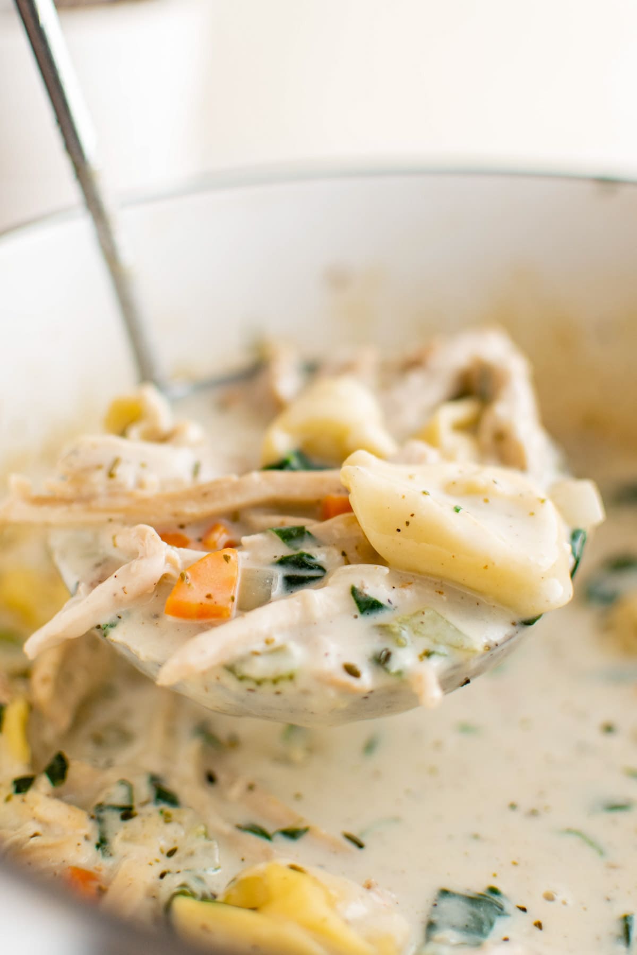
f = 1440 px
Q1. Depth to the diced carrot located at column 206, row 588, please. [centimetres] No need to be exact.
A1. Roughly 21 cm.

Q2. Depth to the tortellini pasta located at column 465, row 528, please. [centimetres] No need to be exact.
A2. Roughly 21 cm.

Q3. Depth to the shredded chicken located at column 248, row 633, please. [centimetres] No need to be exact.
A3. Roughly 20 cm.

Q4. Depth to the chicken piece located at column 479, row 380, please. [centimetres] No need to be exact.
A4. Roughly 28 cm.

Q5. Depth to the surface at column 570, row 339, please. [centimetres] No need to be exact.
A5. Roughly 32 cm.

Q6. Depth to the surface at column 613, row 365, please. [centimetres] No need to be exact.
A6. Roughly 32 cm.

